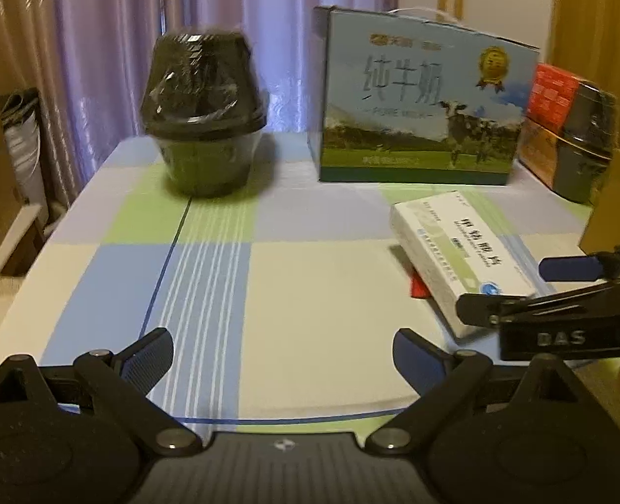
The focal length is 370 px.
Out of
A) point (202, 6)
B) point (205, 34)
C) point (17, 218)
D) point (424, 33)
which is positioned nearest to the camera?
point (205, 34)

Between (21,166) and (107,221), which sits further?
(21,166)

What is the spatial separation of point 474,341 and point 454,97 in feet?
0.904

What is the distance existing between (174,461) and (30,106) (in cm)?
136.0

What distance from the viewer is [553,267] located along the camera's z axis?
231mm

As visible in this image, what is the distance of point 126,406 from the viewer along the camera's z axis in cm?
6.6

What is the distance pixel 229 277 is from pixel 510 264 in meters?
0.224

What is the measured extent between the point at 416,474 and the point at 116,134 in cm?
146.6

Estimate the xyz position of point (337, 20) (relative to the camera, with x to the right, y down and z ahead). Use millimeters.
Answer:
(31, -227, 312)

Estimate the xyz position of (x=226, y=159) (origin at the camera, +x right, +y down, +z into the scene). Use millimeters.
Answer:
(-82, -91, 350)

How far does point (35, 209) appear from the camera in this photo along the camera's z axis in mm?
964

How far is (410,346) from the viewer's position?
123mm

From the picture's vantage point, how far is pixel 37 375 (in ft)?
0.227

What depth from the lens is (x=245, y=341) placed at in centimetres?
24.4

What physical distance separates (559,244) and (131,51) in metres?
1.317

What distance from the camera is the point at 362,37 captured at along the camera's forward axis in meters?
0.325

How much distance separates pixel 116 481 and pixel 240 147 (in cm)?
34.0

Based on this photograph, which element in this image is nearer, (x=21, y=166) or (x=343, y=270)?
(x=343, y=270)

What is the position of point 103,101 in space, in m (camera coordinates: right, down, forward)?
(-0.753, -0.557, 1.123)

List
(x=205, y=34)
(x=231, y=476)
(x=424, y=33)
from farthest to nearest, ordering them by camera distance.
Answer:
1. (x=424, y=33)
2. (x=205, y=34)
3. (x=231, y=476)

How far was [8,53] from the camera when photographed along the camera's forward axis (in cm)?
90.9

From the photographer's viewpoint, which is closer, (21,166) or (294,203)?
(294,203)

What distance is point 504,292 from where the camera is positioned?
0.242 meters
